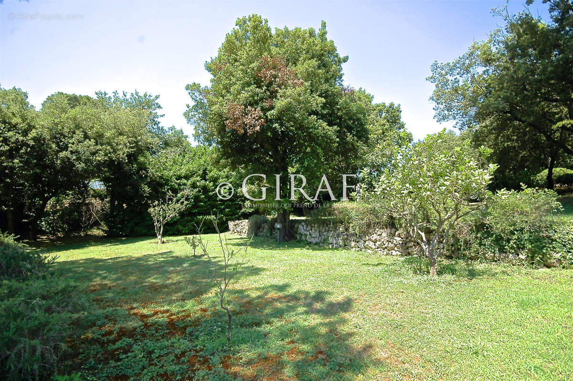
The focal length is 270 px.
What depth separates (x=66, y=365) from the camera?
2.83 m

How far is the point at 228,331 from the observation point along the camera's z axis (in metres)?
3.47

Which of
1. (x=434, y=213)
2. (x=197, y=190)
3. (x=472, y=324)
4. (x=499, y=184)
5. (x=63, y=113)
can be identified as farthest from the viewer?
(x=499, y=184)

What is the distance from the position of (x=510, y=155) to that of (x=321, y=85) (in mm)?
14614

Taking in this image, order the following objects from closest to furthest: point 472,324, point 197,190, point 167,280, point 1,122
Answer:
point 472,324
point 167,280
point 1,122
point 197,190

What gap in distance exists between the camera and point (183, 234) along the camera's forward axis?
1639cm

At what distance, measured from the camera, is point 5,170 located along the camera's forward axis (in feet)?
32.5

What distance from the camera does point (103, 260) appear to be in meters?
8.68

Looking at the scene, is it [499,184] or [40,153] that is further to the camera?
[499,184]

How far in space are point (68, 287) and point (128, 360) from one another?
107 cm

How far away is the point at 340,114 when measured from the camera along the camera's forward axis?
11.1 meters

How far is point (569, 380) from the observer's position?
2568 millimetres

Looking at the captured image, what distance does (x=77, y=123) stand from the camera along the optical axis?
1209 cm

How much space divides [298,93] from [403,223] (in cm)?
548

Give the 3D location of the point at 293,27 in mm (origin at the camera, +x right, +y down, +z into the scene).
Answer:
(306, -7197, 11844)

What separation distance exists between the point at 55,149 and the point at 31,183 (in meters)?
2.02

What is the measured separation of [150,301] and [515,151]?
841 inches

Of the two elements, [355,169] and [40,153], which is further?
[355,169]

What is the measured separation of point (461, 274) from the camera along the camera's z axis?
590 centimetres

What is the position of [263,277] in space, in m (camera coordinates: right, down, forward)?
(-0.54, 2.09, 6.42)

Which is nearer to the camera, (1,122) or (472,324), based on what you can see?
(472,324)

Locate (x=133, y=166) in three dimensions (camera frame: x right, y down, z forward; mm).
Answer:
(-8450, -1309, 14820)

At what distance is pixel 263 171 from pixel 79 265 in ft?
22.1
